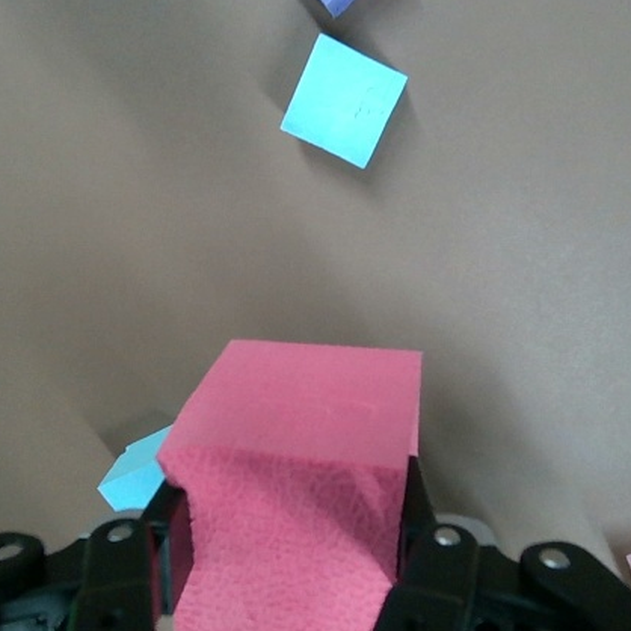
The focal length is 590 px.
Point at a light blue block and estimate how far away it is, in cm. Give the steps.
Pixel: (346, 95)
Edges: (320, 147), (364, 55)
Size in the image = √((364 − 320)² + (147 − 55)²) = 102 px
Physical size ≈ 6.0 cm
Distance from the camera = focal length × physical size ÷ size in the image = 590 × 6.0 ÷ 102 = 34.7 cm
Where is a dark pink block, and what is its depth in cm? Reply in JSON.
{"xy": [289, 446], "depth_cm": 12.8}
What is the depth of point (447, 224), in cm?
43.2
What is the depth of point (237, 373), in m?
0.16
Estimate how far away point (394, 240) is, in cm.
43.9
